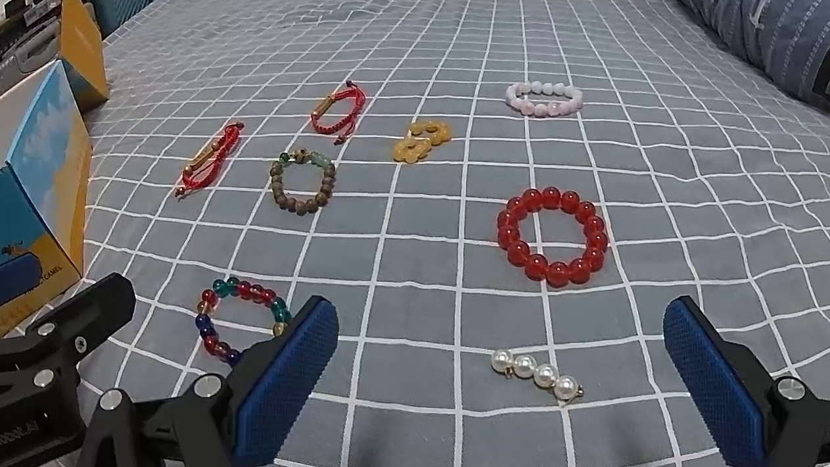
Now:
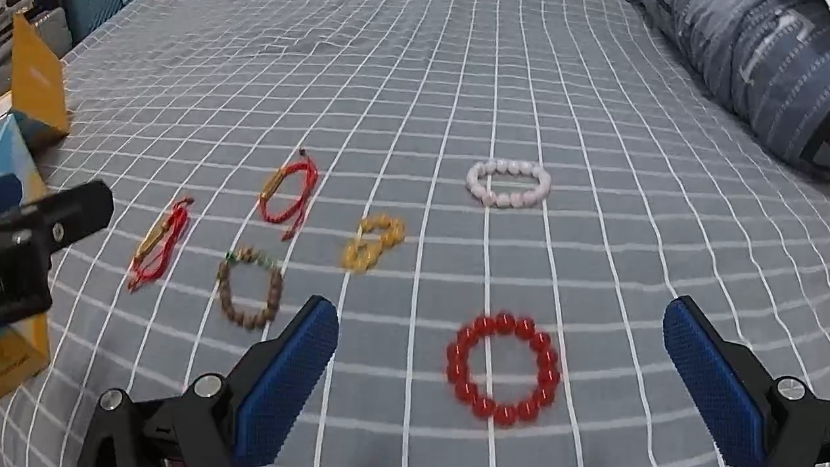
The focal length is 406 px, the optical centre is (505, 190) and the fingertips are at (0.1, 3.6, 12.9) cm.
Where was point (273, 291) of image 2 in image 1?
[327, 180]
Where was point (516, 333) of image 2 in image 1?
[562, 207]
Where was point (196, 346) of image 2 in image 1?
[244, 233]
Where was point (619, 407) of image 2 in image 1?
[666, 269]
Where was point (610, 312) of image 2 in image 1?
[649, 193]
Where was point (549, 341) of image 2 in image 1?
[594, 211]
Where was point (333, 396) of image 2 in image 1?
[385, 262]
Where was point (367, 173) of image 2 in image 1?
[412, 95]
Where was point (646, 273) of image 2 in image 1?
[679, 167]
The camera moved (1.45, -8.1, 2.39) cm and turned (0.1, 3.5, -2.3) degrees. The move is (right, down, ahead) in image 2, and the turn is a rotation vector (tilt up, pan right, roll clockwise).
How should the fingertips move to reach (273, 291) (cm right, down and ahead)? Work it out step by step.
Same point in image 1: (327, 180)
Lens distortion: too large to triangulate
Depth ≈ 23.8 cm
Right of the camera ≈ -15.8 cm
Down from the camera ≈ 6.8 cm
Offset = (right, down, depth) - fingertips = (-15.8, 6.8, 23.8) - (0.1, 3.6, 12.9) = (-15.9, 3.2, 10.9) cm
Between the fingers? no
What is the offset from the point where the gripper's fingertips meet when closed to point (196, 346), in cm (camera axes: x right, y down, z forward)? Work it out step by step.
Same point in image 1: (244, 233)
Lens distortion: too large to triangulate
Depth ≈ 19.6 cm
Right of the camera ≈ -20.5 cm
Down from the camera ≈ 10.3 cm
Offset = (right, down, depth) - fingertips = (-20.5, 10.3, 19.6) - (0.1, 3.6, 12.9) = (-20.6, 6.7, 6.7) cm
Between the fingers? no
